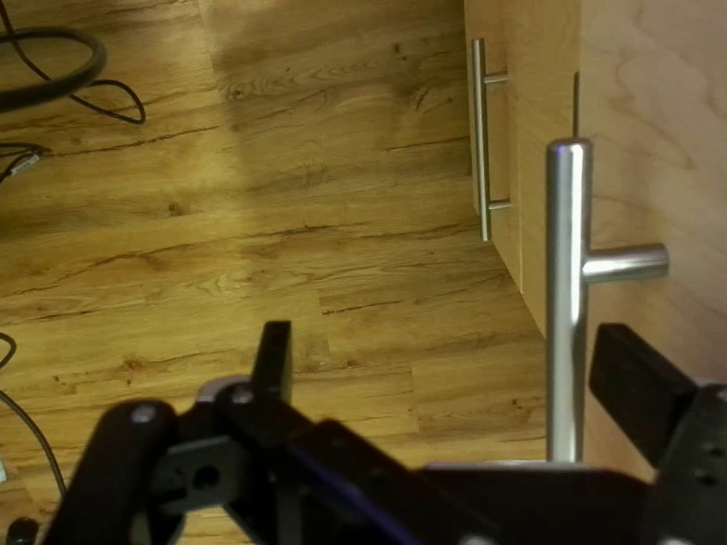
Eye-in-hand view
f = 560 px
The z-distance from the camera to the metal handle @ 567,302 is 16.2 centimetres.
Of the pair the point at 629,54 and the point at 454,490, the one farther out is the point at 629,54.
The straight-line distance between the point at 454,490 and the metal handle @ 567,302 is 8.9 centimetres.
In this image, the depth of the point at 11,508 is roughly 124.1 centimetres.
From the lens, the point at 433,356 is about 105.3 centimetres away.
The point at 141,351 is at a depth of 106.0 centimetres.
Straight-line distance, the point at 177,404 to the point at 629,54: 110.2 centimetres.
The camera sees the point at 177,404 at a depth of 111.2 centimetres.
